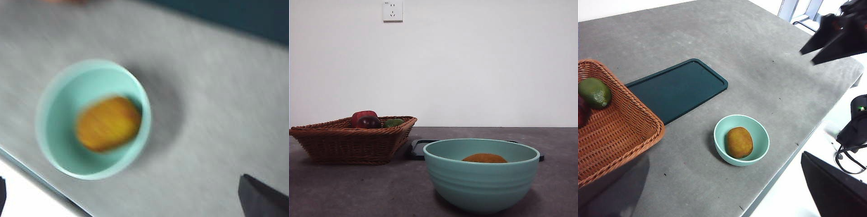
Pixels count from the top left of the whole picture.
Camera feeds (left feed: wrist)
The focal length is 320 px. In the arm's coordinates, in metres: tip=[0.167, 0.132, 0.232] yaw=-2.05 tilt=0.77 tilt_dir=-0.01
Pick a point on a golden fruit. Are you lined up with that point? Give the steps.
Golden fruit: at (108, 122)
Where the gripper would land if lowered vertically: (207, 199)
Gap right in the image ≈ -0.084 m
Gap up in the image ≈ 0.071 m
Image right, in the arm's axes = (cos(yaw), sin(yaw)) = (cos(-2.05), sin(-2.05)) = (-0.461, -0.887)
Image up, in the arm's axes = (-sin(yaw), cos(yaw)) = (0.887, -0.461)
Move = gap right * image right + gap up * image up = -0.084 * (-0.461, -0.887) + 0.071 * (0.887, -0.461) = (0.102, 0.042) m
New position = tip + move = (0.167, 0.132) + (0.102, 0.042) = (0.269, 0.174) m
Distance to move = sqrt(0.102^2 + 0.042^2) = 0.110 m
Lined up (within 0.02 m)? 0.110 >= 0.02, so no
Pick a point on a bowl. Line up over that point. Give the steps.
Bowl: at (55, 117)
Where the gripper would land if lowered vertically: (207, 199)
Gap right in the image ≈ -0.148 m
Gap up in the image ≈ 0.082 m
Image right, in the arm's axes = (cos(yaw), sin(yaw)) = (cos(-2.05), sin(-2.05)) = (-0.461, -0.887)
Image up, in the arm's axes = (-sin(yaw), cos(yaw)) = (0.887, -0.461)
Move = gap right * image right + gap up * image up = -0.148 * (-0.461, -0.887) + 0.082 * (0.887, -0.461) = (0.141, 0.093) m
New position = tip + move = (0.167, 0.132) + (0.141, 0.093) = (0.308, 0.225) m
Distance to move = sqrt(0.141^2 + 0.093^2) = 0.169 m
Already lined up (within 0.02 m)? 0.169 >= 0.02, so no
